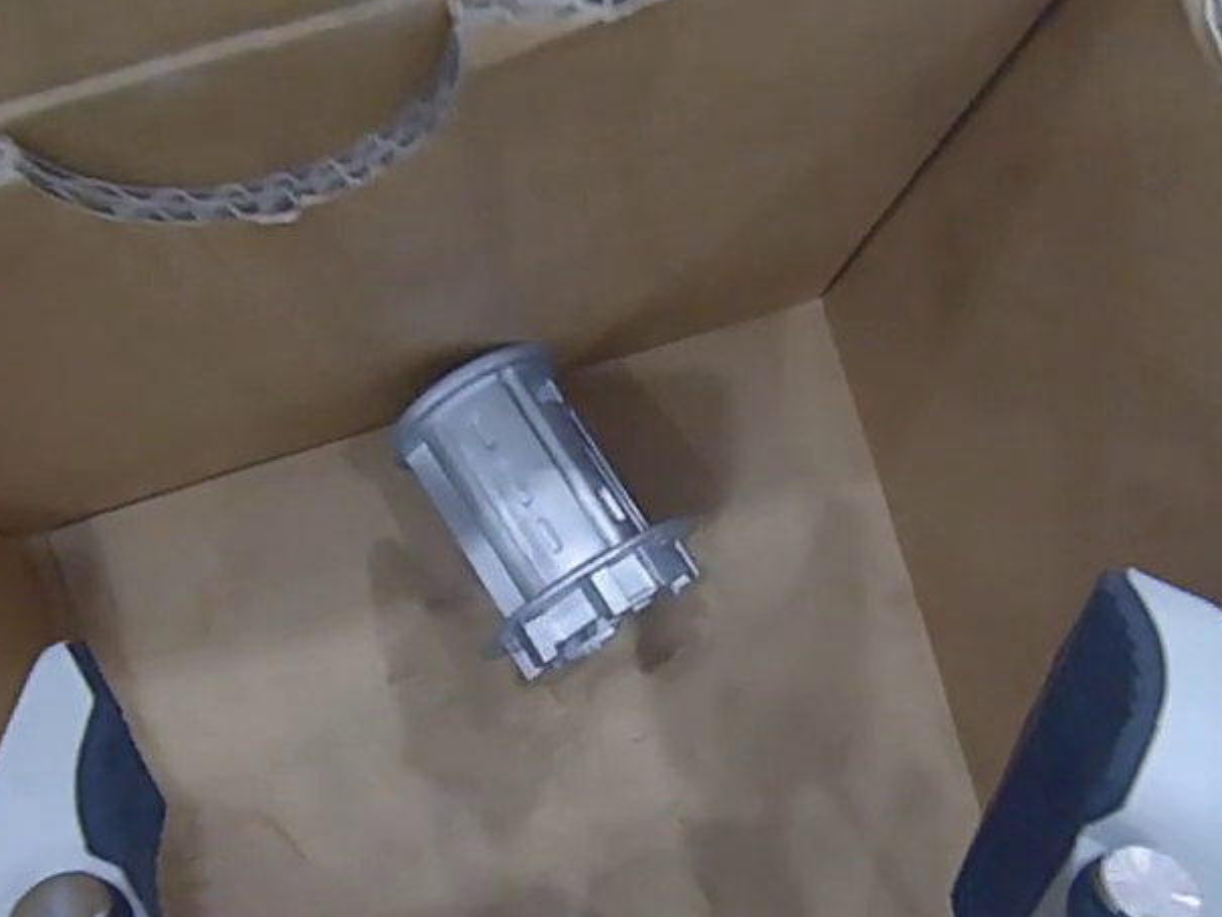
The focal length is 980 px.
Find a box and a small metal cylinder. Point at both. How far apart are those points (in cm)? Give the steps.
Box: pixel (39, 15), depth ≈ 9.3 cm
Small metal cylinder: pixel (516, 475), depth ≈ 20.6 cm
Gap in the image plane ≈ 5.2 cm
Depth gap = 20.6 - 9.3 = 11.3 cm
Distance = sqrt(gap in the image plane^2 + depth gap^2) = sqrt(5.2^2 + 11.3^2) = 12.4 cm
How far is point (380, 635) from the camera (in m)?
0.24
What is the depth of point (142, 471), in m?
0.22
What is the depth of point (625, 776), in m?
0.25
